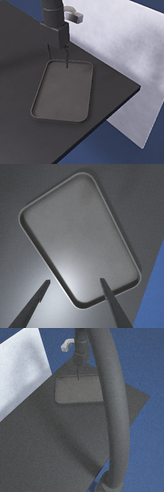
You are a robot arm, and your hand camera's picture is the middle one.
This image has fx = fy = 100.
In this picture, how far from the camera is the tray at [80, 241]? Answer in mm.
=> ~244 millimetres.
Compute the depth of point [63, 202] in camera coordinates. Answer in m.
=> ~0.228 metres.
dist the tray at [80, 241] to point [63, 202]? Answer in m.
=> ~0.093 metres.
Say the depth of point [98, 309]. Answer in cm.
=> ~28.5 centimetres.
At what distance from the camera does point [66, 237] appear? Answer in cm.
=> ~24.3 centimetres.
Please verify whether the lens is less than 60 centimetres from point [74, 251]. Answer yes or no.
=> Yes.
